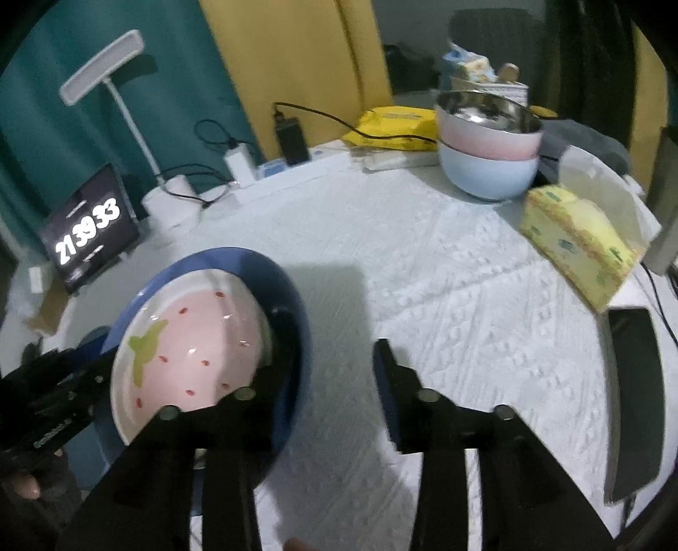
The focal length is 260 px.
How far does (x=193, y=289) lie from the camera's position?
157 millimetres

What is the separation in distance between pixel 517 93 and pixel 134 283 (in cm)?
63.7

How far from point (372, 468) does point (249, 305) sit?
0.405ft

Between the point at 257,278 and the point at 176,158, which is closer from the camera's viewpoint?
the point at 257,278

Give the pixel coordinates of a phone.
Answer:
(636, 390)

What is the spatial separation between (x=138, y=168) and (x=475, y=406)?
0.600m

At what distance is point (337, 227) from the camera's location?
281 millimetres

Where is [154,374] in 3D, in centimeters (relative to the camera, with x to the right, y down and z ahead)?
(-12.9, 7.0, 14.2)

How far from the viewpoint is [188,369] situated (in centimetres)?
15.6

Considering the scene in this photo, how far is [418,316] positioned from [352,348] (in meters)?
0.055

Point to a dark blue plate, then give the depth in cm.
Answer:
[276,271], 13.6 cm

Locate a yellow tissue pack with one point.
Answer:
[581, 242]

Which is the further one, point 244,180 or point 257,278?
point 244,180

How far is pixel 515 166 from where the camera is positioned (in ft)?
0.606

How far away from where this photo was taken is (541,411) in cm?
11.4

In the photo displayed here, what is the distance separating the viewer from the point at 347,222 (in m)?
0.284

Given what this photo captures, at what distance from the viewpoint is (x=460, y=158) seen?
213 mm

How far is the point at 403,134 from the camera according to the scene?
304 mm

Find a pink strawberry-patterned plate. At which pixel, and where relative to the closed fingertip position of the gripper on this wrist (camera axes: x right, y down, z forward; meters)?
[199, 339], offset (-0.095, 0.007, 0.030)

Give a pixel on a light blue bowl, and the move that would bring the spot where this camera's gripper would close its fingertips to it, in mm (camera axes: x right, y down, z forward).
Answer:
(487, 170), offset (142, -136, 71)

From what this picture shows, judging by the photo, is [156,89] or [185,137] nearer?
[156,89]

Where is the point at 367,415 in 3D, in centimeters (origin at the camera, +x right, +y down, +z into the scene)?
(2.1, 9.0, 15.1)
